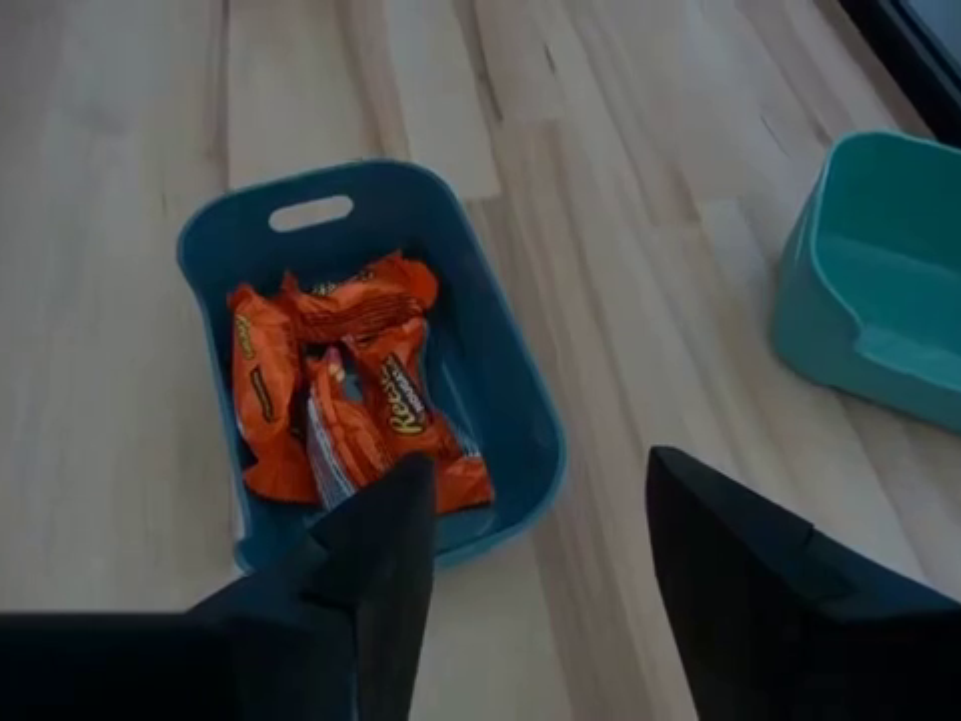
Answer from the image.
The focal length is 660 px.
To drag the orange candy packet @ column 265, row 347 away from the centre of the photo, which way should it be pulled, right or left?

left

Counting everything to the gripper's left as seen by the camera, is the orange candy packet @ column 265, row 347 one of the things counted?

yes

